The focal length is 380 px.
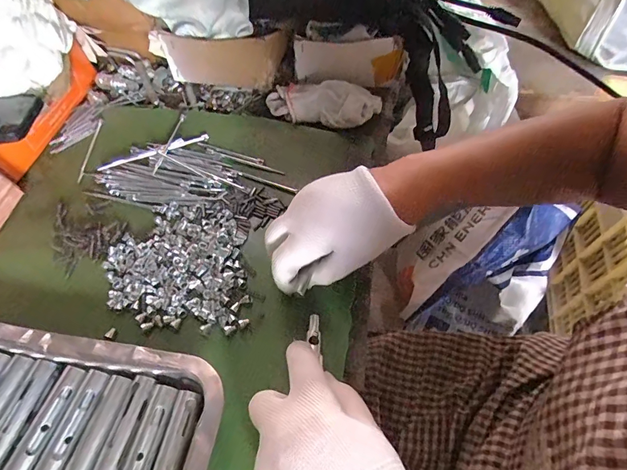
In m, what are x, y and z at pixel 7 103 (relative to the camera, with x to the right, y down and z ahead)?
(-0.312, -0.134, 0.386)

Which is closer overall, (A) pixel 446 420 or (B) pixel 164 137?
(A) pixel 446 420

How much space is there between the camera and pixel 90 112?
1.457ft

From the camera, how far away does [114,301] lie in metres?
0.321

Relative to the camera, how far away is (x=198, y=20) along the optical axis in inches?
15.35

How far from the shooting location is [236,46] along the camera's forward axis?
41.6 cm

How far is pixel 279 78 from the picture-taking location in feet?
1.526

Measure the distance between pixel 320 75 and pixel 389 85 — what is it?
8.5cm

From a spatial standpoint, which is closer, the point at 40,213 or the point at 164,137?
the point at 40,213

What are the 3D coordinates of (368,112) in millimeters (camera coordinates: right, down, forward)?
(59, -132, 409)

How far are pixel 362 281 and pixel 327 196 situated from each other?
3.83 inches

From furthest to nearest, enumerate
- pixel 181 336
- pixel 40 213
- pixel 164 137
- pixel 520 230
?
pixel 520 230
pixel 164 137
pixel 40 213
pixel 181 336

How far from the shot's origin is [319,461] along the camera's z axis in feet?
0.636

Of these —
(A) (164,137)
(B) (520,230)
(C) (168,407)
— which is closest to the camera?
(C) (168,407)

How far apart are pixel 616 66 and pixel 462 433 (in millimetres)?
1212

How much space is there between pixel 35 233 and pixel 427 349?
0.416m

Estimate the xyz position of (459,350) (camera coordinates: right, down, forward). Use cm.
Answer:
(16.0, 12.7, 41.6)

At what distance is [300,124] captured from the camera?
1.414 ft

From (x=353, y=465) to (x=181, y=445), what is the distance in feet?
0.416

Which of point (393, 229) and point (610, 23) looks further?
point (610, 23)

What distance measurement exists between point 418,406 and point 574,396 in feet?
0.623

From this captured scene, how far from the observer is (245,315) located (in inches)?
12.37

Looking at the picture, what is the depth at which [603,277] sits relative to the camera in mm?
563
